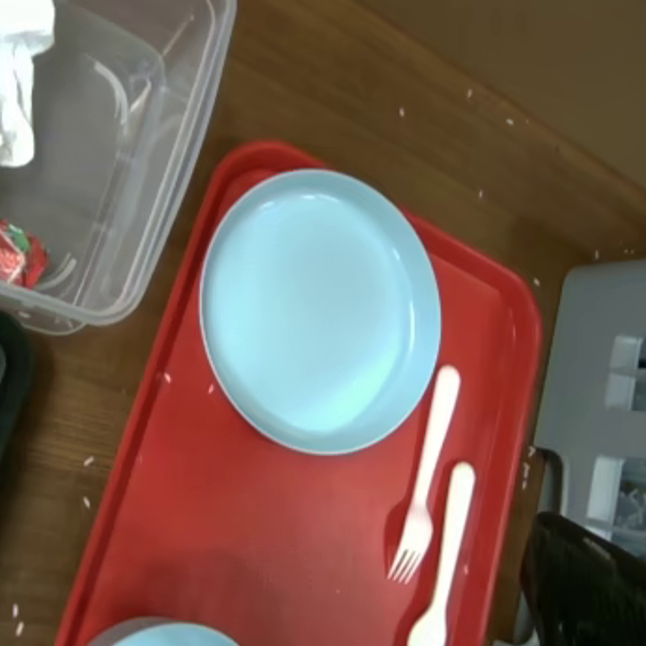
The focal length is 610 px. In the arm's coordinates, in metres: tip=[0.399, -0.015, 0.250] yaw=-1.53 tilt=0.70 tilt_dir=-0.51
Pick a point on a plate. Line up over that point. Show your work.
Plate: at (318, 280)
Going straight down, the gripper lands at: (38, 443)
Offset right in the image ≈ 0.175 m
Offset up in the image ≈ 0.107 m
Image right, in the arm's axes = (cos(yaw), sin(yaw)) = (cos(-1.53), sin(-1.53)) = (0.041, -0.999)
Image up, in the arm's axes = (-sin(yaw), cos(yaw)) = (0.999, 0.041)
Move = offset right × image right + offset up × image up = 0.175 × (0.041, -0.999) + 0.107 × (0.999, 0.041) = (0.114, -0.170) m
New position = tip + move = (0.399, -0.015) + (0.114, -0.170) = (0.513, -0.185) m
Distance to move = √(0.114² + (-0.170)²) = 0.205 m
Lined up already (within 0.02 m)? 0.205 ≥ 0.02, so no
